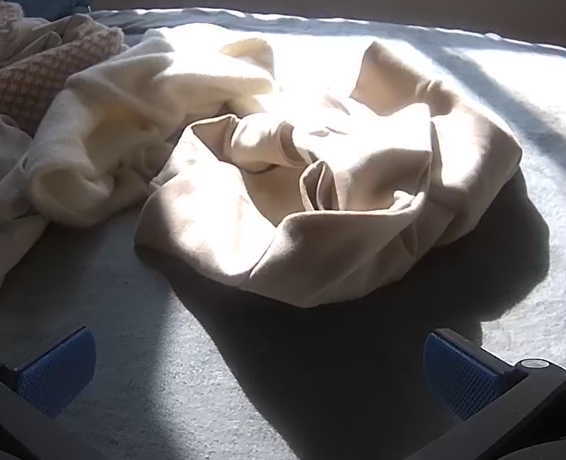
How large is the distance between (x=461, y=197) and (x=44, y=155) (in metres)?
0.372

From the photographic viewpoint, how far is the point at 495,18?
152.4cm

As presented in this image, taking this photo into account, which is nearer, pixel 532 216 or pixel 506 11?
pixel 532 216

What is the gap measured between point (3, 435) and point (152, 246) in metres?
0.373

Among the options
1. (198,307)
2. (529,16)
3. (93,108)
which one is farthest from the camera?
(529,16)

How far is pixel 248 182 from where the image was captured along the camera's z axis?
473 millimetres

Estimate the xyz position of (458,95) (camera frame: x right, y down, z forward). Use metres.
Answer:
(0.180, -0.136, 0.493)

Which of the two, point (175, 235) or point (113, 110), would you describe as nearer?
point (175, 235)

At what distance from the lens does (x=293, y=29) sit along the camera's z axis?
91.2cm

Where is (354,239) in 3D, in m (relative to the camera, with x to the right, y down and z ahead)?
(0.046, 0.006, 0.330)

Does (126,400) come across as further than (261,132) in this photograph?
No

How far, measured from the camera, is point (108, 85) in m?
0.508

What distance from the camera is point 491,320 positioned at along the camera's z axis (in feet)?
1.311

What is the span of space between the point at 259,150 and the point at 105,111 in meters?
0.180

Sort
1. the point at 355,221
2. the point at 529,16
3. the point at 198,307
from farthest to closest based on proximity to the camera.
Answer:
the point at 529,16, the point at 198,307, the point at 355,221

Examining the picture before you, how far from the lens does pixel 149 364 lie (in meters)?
0.354

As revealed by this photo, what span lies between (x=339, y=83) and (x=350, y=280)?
1.471ft

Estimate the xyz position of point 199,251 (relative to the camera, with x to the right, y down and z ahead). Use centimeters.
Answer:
(-6.4, 1.7, 38.9)

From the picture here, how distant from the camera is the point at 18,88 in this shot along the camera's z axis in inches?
19.24

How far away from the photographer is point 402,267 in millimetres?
411

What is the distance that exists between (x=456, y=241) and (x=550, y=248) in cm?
10.5

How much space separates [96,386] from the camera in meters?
0.337

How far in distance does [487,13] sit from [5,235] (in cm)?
162.1
